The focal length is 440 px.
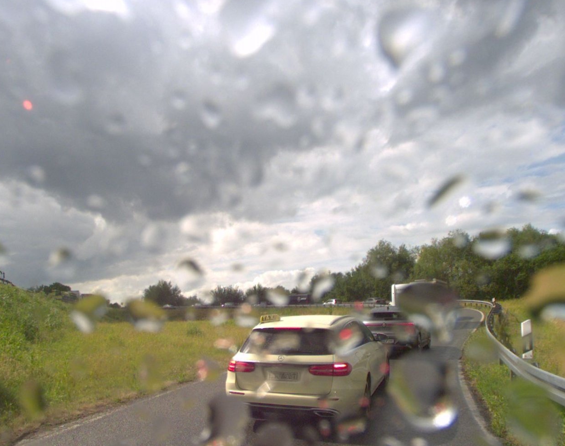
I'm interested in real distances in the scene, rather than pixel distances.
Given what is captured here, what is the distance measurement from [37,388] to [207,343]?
11.0 meters

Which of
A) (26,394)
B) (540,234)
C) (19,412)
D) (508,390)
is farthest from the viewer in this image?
(540,234)

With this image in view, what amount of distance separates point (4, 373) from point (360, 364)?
274 inches

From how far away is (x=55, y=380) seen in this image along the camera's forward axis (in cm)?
899

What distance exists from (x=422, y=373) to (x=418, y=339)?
2985mm

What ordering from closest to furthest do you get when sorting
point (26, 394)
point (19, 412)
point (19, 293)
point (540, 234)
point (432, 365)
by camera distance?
point (19, 412), point (26, 394), point (432, 365), point (19, 293), point (540, 234)

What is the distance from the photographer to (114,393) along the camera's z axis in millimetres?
8001

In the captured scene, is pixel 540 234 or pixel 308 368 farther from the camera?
pixel 540 234

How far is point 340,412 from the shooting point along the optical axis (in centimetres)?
519

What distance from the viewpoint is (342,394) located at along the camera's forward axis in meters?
5.12

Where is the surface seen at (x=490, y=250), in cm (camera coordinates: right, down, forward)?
(3052, 475, 7172)

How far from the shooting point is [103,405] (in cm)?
673

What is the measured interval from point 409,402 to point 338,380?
2571mm

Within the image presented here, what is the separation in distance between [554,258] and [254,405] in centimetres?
6604

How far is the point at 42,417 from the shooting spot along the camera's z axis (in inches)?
234

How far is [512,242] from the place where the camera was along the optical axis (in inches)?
2861

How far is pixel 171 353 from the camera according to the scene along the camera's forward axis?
592 inches

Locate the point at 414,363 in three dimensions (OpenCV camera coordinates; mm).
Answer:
(3409, 3669, 11685)

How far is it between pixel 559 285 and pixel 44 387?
6607 cm

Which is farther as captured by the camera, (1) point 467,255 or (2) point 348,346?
(1) point 467,255

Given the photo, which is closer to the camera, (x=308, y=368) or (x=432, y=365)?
(x=308, y=368)

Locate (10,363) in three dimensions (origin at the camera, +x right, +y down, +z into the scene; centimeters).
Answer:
(-595, 296, 856)

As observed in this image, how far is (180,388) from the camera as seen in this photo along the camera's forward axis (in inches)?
326
